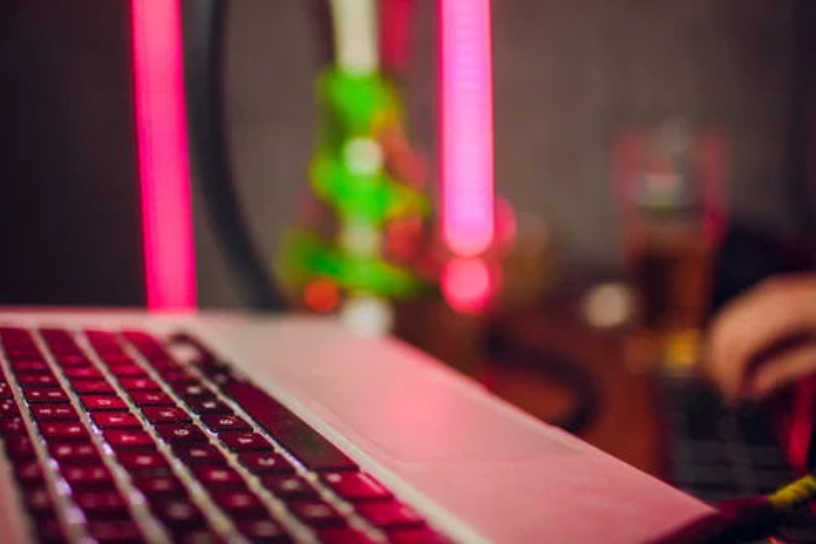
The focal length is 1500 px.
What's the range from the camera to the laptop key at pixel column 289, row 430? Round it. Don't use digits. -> Fifty-nine centimetres.
